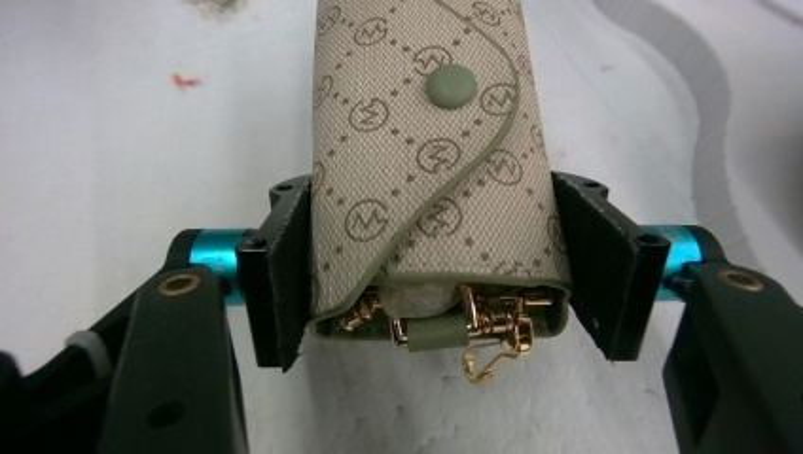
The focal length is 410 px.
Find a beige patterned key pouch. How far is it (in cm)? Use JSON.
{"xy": [436, 214], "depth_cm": 8.3}
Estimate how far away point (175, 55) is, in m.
0.168
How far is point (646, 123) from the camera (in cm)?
15.9
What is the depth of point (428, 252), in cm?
8.1
